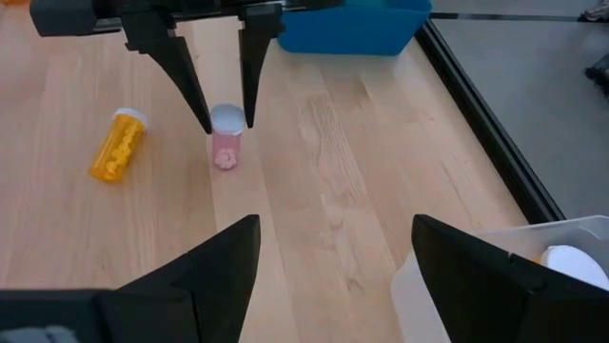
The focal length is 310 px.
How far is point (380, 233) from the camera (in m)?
0.272
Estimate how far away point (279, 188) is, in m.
0.278
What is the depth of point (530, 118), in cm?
168.9
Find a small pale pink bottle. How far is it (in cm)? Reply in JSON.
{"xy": [225, 141], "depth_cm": 23.9}
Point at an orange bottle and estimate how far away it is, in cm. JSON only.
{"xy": [118, 144], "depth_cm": 25.7}
